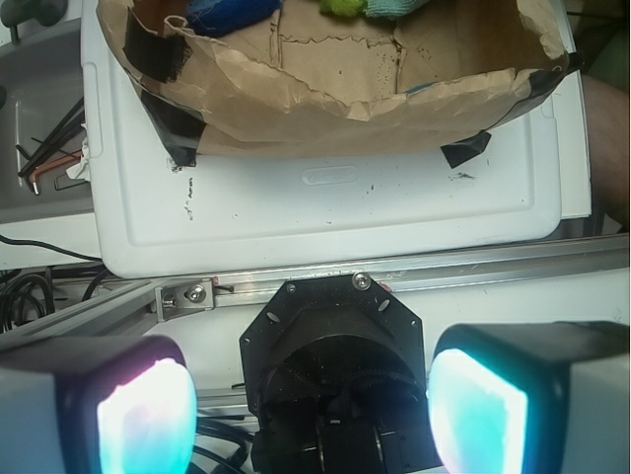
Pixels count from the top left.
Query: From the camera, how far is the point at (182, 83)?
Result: 16.7 centimeters
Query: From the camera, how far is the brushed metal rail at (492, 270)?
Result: 28.6 centimeters
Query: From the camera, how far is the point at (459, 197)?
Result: 28.6 centimeters
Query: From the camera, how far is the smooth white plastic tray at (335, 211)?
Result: 28.5 centimeters
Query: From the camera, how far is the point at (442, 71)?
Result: 27.8 centimeters
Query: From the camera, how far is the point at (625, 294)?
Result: 29.2 centimeters
